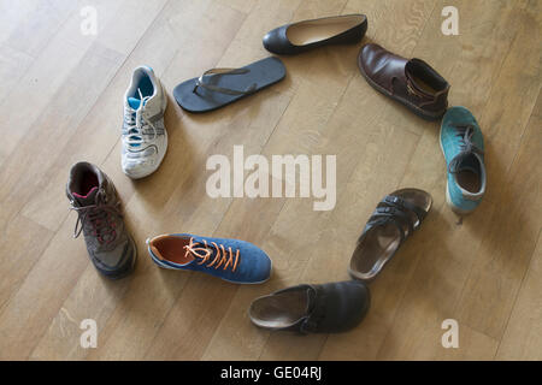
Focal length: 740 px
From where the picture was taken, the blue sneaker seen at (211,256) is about 164cm away.
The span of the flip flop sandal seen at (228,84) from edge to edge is 8cm.
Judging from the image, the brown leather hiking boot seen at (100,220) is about 27cm long.
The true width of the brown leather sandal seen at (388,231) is 9cm.
